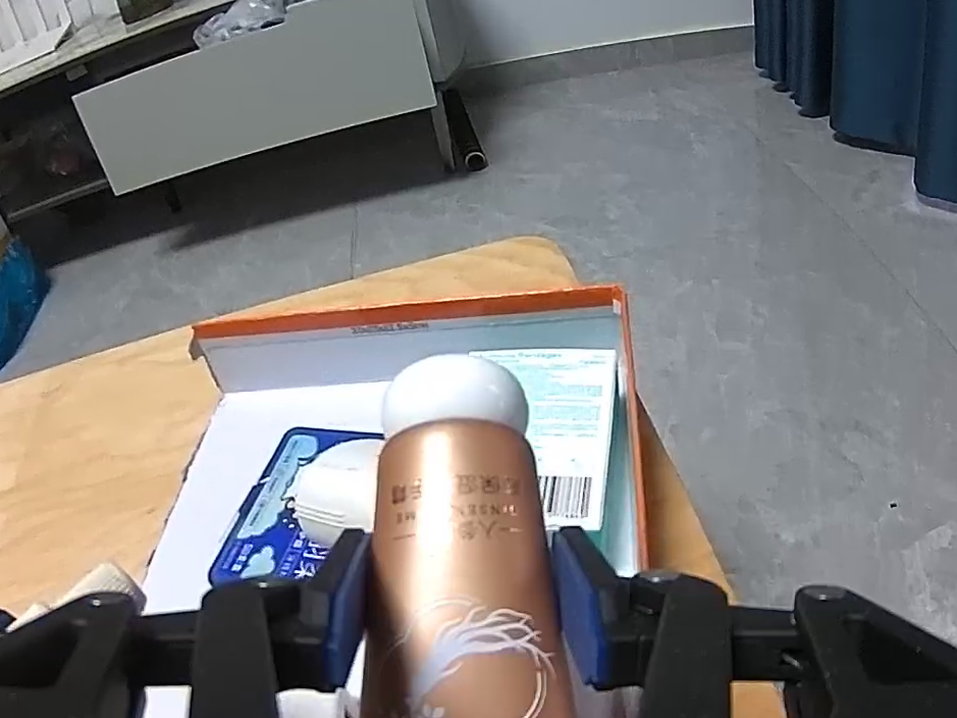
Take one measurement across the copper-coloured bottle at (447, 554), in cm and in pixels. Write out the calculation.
True size ≈ 3.1 cm
Endpoints: (371, 554), (548, 554)
Size in pixels = 548 - 371 = 177 px
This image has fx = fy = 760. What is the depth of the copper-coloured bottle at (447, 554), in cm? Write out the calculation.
Distance = focal length × true size / size in pixels = 760 × 3.1 / 177 = 13.3 cm
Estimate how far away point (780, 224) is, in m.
1.121
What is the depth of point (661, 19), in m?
1.626
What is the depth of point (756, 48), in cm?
152.2
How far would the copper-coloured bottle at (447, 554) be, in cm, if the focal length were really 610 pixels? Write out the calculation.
Distance = focal length × true size / size in pixels = 610 × 3.1 / 177 = 10.7 cm
